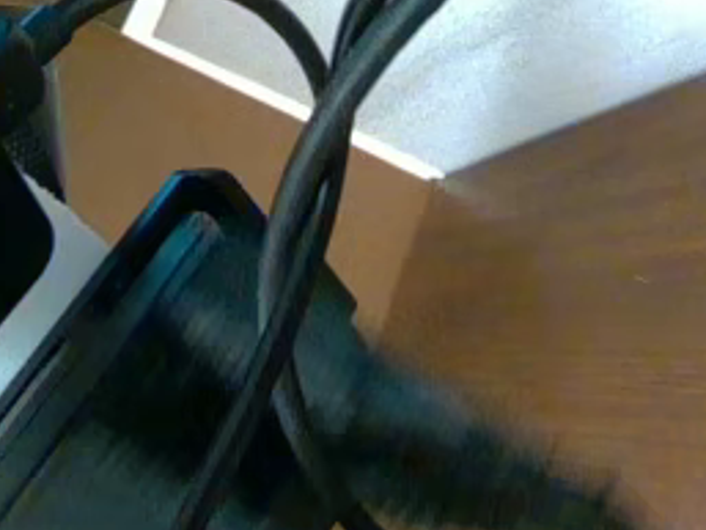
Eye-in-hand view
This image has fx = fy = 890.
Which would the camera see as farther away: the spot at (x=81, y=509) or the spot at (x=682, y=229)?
spot at (x=682, y=229)
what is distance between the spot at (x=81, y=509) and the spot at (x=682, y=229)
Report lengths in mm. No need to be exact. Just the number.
579
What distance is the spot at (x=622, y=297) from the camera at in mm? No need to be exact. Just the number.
678
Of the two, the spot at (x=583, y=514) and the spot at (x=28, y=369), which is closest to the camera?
spot at (x=583, y=514)
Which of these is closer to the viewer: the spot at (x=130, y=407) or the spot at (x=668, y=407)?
spot at (x=130, y=407)
